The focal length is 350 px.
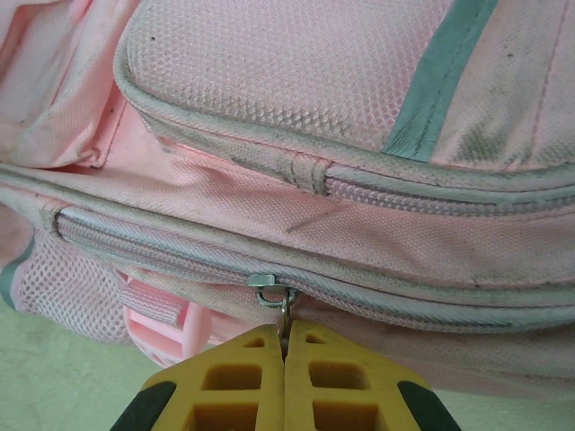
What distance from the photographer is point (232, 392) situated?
0.201 feet

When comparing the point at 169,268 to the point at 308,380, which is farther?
the point at 169,268

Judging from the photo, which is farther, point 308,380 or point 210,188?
point 210,188

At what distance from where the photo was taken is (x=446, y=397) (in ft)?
0.500

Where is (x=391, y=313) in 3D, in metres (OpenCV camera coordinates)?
(0.028, 0.027, 0.093)

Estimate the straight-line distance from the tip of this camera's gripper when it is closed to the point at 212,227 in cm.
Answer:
3.9

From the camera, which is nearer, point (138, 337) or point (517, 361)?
point (517, 361)

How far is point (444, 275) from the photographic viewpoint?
0.306 ft

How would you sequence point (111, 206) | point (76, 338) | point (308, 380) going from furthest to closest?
point (76, 338)
point (111, 206)
point (308, 380)

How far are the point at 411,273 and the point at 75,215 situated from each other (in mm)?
105

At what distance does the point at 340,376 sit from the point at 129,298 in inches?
3.11

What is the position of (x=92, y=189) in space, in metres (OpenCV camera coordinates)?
(-0.063, -0.008, 0.116)

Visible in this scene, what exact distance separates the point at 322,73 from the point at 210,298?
0.241 feet

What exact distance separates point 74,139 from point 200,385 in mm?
111

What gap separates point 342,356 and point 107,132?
0.119 m

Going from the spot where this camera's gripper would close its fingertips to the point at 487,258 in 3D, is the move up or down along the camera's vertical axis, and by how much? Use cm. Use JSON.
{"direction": "up", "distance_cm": 2.2}

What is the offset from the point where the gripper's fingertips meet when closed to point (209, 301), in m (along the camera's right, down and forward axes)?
(-0.024, -0.007, 0.016)

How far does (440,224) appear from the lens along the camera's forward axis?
0.095m

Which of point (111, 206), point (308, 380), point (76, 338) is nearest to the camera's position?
point (308, 380)

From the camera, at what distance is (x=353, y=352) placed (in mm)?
75

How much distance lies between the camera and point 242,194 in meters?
0.104

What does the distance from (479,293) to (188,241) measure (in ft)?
0.267

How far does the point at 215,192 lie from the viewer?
105 millimetres

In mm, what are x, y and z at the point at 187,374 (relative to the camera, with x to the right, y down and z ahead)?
(-19, 31, 67)

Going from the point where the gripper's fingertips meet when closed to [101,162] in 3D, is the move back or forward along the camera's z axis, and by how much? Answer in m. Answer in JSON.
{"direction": "forward", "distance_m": 0.039}

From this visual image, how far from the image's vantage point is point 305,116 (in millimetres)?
93

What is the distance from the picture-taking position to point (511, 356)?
99 millimetres
